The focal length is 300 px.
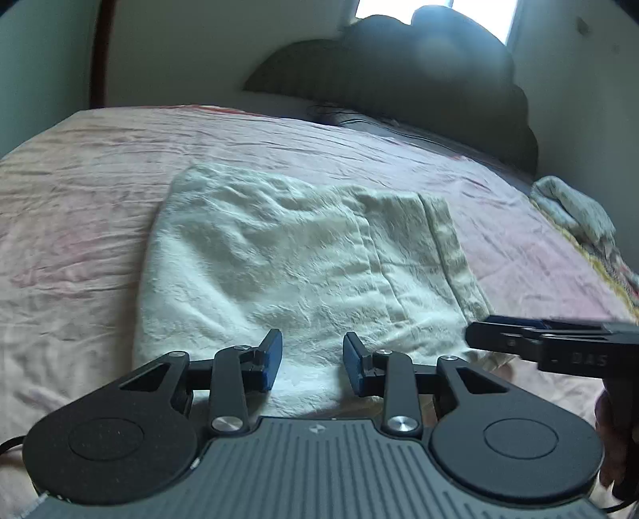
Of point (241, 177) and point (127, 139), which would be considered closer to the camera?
point (241, 177)

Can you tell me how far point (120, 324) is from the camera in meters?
0.151

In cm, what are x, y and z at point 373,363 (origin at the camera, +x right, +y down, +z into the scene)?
(2.2, 3.6, 10.8)

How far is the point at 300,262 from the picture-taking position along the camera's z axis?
0.203 m

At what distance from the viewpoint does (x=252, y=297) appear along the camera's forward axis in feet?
0.572

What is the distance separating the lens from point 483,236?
15.76 inches

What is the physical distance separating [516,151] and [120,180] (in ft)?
7.172

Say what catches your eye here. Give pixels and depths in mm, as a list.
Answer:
- bed [71,208]: 213 mm

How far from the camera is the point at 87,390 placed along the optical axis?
0.369ft

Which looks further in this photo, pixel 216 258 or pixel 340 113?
pixel 340 113

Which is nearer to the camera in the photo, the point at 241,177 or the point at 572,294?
the point at 241,177

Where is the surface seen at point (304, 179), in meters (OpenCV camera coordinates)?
(-0.016, -0.117, 0.379)

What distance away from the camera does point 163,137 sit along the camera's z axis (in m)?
0.389

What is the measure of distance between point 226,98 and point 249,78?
142 mm

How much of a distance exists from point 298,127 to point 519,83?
1715mm

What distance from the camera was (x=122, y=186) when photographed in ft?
0.862

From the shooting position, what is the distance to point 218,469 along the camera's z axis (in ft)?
0.155

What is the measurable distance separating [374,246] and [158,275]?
6.46 inches
